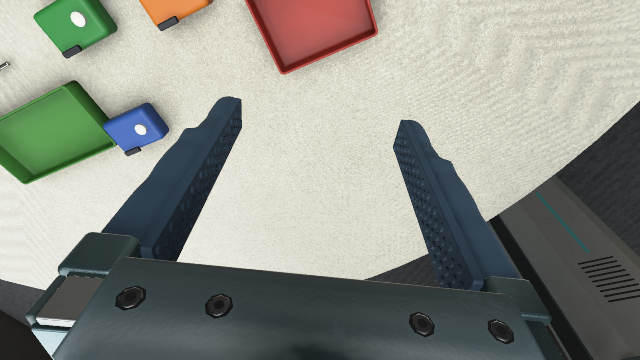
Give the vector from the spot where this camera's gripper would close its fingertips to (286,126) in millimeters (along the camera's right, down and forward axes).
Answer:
(-51, -51, 312)

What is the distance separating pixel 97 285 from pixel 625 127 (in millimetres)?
1730

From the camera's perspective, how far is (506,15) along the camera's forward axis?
1.263ft

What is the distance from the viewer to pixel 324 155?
0.505 metres

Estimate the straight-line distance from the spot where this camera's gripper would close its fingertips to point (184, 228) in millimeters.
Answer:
91

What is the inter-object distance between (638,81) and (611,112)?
46mm

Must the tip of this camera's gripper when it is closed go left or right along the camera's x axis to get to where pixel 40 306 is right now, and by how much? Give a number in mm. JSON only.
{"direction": "left", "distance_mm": 54}

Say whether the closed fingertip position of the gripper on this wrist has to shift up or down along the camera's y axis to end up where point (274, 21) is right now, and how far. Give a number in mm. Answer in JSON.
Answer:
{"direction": "up", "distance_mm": 166}

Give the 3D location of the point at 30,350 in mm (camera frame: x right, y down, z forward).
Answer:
(-1985, 1169, 2174)

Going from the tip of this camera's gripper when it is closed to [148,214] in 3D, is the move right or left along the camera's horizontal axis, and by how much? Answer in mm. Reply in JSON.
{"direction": "left", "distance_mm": 46}

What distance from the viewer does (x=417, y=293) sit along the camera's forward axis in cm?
6.4

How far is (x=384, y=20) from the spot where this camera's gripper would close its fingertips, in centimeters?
29.2

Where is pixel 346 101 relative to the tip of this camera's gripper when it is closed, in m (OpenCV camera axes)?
(0.038, -0.083, 0.287)

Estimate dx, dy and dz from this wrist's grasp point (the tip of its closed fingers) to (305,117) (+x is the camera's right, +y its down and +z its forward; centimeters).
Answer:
(-2.2, -6.3, 30.3)

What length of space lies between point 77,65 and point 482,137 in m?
0.586

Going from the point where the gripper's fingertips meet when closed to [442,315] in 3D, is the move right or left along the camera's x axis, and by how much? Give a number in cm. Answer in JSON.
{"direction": "right", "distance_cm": 2.3}

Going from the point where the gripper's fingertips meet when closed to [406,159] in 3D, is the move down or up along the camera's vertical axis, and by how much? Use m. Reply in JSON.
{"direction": "down", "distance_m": 0.020}

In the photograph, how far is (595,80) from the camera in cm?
42.8

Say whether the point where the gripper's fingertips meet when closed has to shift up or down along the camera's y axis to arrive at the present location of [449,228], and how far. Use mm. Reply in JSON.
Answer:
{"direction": "down", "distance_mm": 45}

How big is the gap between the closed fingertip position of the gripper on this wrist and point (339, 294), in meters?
0.117
